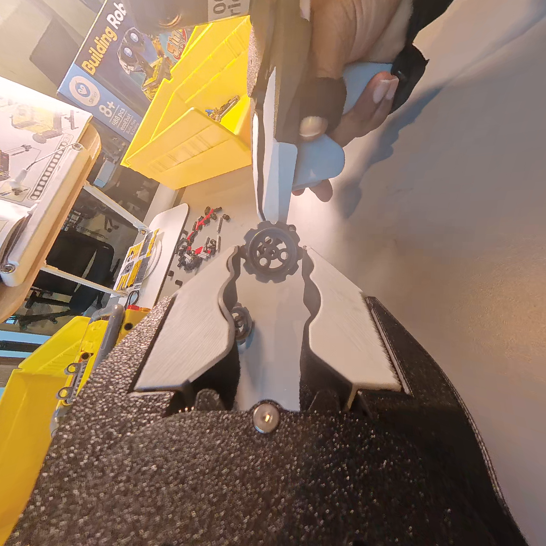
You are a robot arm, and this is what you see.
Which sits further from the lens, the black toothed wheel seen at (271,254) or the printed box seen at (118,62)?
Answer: printed box
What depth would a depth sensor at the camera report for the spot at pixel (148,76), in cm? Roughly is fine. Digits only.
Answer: 49
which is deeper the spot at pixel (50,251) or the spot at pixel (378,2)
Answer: spot at pixel (50,251)
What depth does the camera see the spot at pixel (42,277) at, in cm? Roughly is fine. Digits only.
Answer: 176
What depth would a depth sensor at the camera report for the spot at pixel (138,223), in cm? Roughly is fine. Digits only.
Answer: 46
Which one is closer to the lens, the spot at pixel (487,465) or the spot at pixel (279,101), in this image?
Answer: spot at pixel (487,465)
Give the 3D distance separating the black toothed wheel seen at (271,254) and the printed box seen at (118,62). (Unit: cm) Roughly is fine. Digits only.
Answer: 59
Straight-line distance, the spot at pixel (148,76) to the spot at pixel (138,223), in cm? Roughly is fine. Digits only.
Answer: 32
